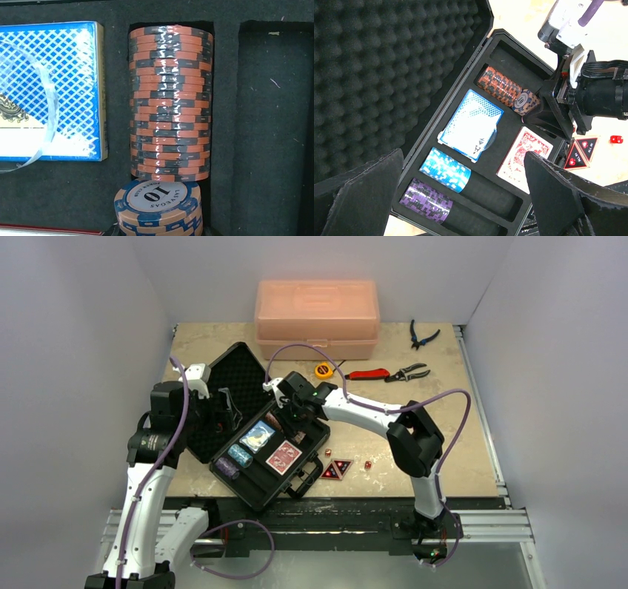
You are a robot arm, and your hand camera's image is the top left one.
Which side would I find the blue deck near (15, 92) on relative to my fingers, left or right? Left.
